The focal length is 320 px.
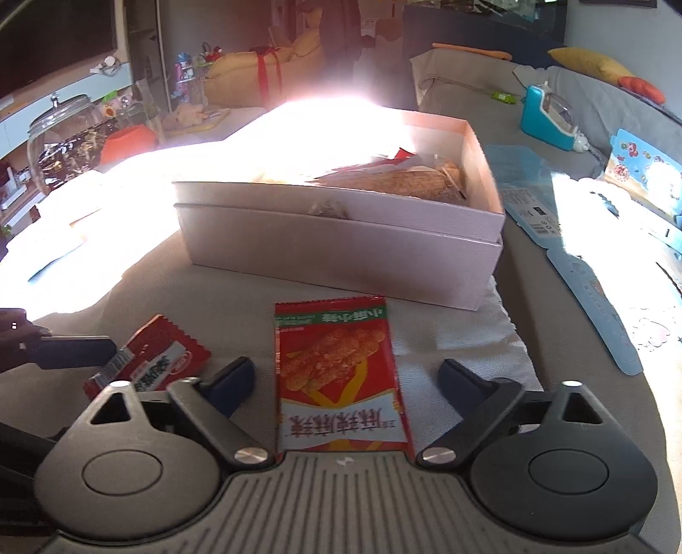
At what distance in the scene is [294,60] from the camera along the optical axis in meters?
1.476

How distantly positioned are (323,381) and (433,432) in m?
0.058

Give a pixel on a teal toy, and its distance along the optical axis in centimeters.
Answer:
(550, 119), 66.7 centimeters

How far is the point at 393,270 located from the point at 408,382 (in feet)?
0.206

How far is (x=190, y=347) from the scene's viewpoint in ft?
0.526

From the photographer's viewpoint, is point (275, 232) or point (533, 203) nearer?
point (275, 232)

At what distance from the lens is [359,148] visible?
0.317 metres

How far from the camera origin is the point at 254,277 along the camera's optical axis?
20.7 cm

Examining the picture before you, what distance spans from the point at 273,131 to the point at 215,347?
23.2cm

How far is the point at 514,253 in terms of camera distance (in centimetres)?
38.0

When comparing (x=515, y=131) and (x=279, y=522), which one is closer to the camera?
(x=279, y=522)

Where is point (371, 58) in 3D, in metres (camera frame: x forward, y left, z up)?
(2.420, -0.250, 2.170)

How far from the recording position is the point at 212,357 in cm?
16.2

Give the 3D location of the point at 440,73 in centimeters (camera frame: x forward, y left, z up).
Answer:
(128.7, -48.1, 108.5)

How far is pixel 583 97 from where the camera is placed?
0.860 m

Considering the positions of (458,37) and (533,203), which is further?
(458,37)

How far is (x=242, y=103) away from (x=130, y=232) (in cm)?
172.9

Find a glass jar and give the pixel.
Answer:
(64, 141)

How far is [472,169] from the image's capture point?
0.235 m
